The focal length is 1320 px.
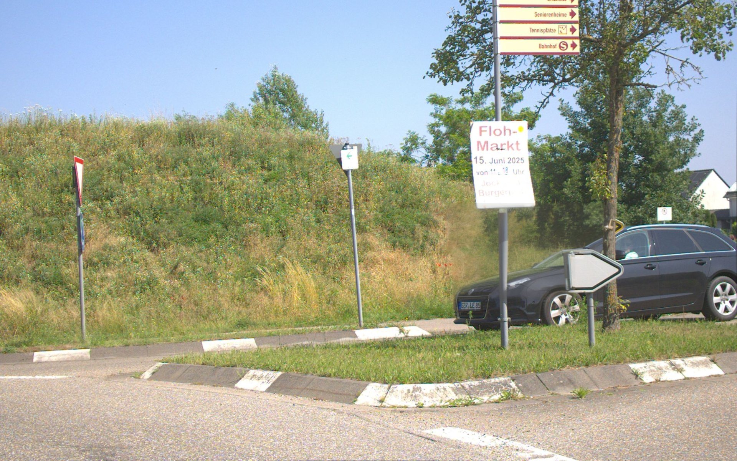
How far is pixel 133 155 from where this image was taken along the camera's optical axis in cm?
2980

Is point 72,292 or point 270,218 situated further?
point 270,218

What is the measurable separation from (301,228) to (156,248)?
3189mm

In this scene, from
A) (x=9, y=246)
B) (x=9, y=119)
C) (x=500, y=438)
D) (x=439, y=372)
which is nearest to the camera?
(x=500, y=438)

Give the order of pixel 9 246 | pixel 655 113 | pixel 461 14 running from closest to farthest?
pixel 461 14, pixel 9 246, pixel 655 113

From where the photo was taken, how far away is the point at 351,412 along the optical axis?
10101mm

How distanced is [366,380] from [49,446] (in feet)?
10.3

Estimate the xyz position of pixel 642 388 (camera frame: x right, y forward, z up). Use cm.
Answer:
(237, 1126, -139)

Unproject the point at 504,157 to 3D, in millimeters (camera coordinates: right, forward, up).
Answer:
(5445, 51646, 2650)

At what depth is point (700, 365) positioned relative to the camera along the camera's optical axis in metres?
11.9

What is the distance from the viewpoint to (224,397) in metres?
11.4

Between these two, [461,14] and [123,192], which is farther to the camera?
[123,192]

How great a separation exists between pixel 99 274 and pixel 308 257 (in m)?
4.31

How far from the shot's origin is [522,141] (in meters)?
53.0

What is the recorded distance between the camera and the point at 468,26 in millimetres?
13858

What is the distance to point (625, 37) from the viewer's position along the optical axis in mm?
13253

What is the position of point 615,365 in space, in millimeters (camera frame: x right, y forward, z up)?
(2172, 11469, -1213)

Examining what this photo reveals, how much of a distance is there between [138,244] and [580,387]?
1734 centimetres

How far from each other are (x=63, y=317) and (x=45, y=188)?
559 centimetres

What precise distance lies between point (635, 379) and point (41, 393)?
17.3 ft

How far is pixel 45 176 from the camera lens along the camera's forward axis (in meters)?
29.2

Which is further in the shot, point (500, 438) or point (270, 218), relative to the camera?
point (270, 218)

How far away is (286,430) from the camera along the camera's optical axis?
9.24m
